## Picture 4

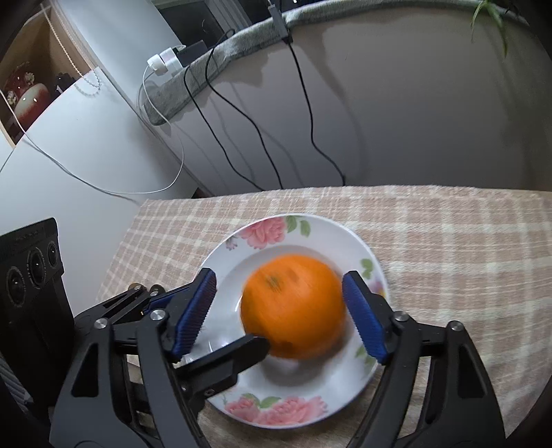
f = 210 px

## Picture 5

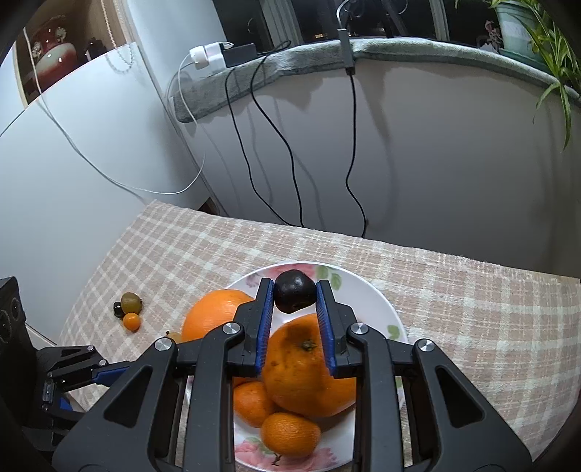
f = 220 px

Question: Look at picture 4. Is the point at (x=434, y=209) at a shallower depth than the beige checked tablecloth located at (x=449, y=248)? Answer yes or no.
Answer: no

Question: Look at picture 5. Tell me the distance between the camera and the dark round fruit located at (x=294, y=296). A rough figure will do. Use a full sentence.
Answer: The camera is separated from the dark round fruit located at (x=294, y=296) by 11 cm.

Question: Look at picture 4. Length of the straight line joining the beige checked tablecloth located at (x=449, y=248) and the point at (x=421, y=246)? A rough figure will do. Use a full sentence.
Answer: The vector from the beige checked tablecloth located at (x=449, y=248) to the point at (x=421, y=246) has a length of 3 cm.

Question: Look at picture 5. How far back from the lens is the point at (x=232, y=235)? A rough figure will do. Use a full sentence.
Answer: The z-distance from the camera to the point at (x=232, y=235) is 30 cm.

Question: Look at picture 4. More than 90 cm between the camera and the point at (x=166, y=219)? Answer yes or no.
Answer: no

